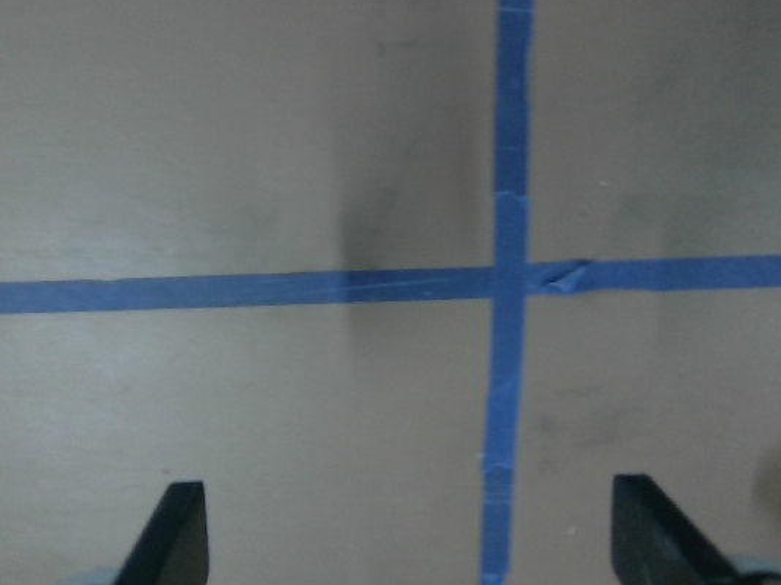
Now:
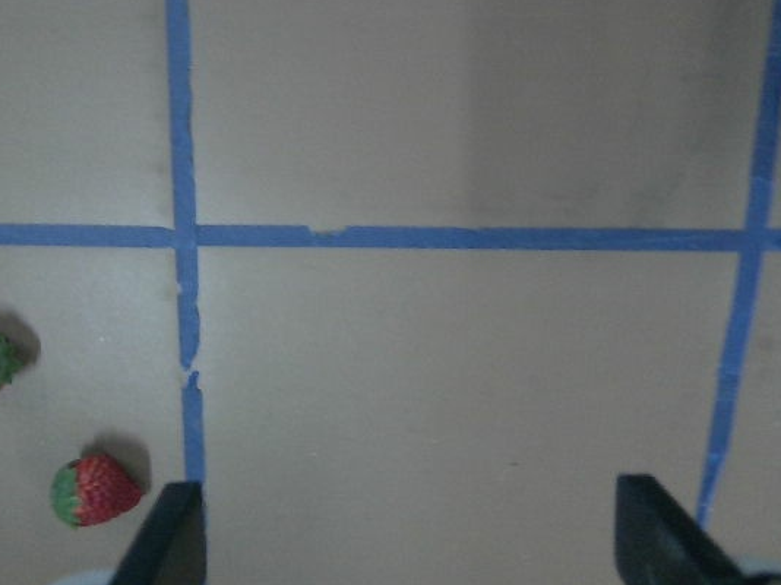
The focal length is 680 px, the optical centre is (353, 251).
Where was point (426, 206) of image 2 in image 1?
[33, 253]
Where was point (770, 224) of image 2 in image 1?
[530, 258]
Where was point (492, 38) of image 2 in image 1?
[88, 1]
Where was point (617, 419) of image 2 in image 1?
[351, 534]
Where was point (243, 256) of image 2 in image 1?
out of view
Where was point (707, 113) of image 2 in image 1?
[420, 101]
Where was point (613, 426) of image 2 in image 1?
[346, 545]
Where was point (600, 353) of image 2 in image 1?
[314, 447]
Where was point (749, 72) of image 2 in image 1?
[475, 37]
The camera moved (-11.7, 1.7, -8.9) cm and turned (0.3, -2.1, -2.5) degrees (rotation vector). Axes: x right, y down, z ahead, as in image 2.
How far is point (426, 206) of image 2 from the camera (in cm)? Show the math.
Same point in image 1: (33, 253)
Lens distortion: small
Corrected for the turn = (33, 253) rotated by (-0.3, 2.1, 2.5) degrees = (63, 243)
Parallax in x = 63 - 426 = -363 px
Pixels from centre = 63 - 353 = -290 px
Depth = (focal length * move right - pixels from centre * move ahead) / parallax = (680 * (-11.7) - (-290) * (-8.9)) / (-363) = (-7956 - 2581) / (-363) = -10537 / (-363) = 29.0 cm
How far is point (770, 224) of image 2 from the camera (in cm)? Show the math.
Same point in image 1: (530, 258)
Lens distortion: small
Corrected for the turn = (530, 258) rotated by (-0.3, 2.1, 2.5) degrees = (556, 270)
Parallax in x = 556 - 770 = -214 px
Pixels from centre = 556 - 353 = 203 px
Depth = (focal length * move right - pixels from centre * move ahead) / parallax = (680 * (-11.7) - 203 * (-8.9)) / (-214) = (-7956 - (-1806.7)) / (-214) = -6149.3 / (-214) = 28.7 cm
